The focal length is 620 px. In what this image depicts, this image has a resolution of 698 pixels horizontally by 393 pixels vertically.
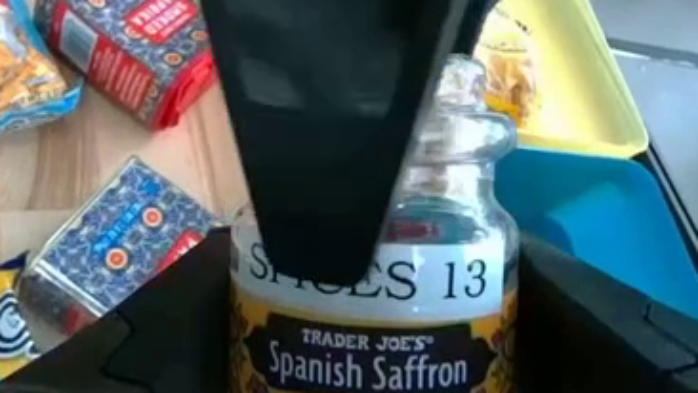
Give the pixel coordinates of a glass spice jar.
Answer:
[372, 330]

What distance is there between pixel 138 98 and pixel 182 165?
1.60 inches

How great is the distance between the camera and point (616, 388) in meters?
0.069

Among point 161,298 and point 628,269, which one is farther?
point 628,269

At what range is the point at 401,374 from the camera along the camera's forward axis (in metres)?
0.075

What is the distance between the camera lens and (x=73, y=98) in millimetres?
265

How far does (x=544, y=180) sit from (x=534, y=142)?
37 millimetres

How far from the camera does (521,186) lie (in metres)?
0.381

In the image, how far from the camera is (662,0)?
2812 mm

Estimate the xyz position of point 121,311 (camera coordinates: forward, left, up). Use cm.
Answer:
(7.3, 2.7, -1.4)

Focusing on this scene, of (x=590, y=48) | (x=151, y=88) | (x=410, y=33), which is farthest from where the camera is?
(x=590, y=48)

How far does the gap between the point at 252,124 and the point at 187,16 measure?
257 mm

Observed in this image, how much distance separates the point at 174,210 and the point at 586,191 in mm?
274

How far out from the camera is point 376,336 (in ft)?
0.243

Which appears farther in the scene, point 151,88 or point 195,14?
point 195,14

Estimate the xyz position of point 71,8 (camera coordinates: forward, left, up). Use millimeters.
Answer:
(269, 125, 84)

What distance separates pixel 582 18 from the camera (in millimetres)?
457

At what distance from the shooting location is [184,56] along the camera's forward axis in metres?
0.283
